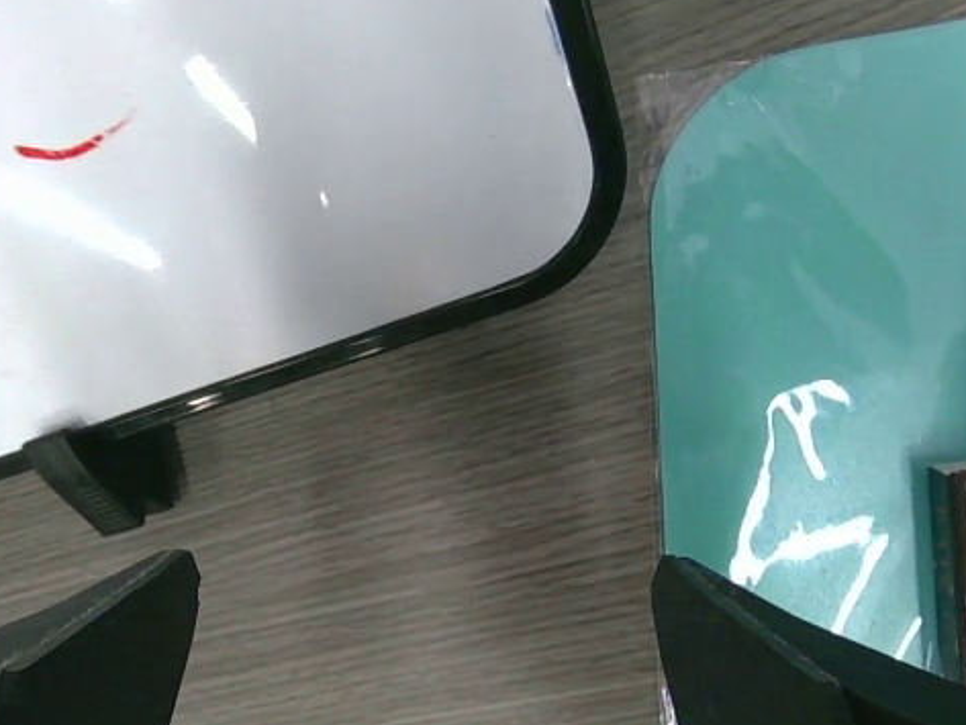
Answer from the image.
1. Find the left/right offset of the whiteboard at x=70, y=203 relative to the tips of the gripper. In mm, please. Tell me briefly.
66 mm left to line up with the whiteboard.
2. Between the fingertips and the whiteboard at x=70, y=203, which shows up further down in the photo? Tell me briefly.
The fingertips are further down in the photo.
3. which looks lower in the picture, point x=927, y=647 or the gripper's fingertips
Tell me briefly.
Point x=927, y=647 is lower in the picture.
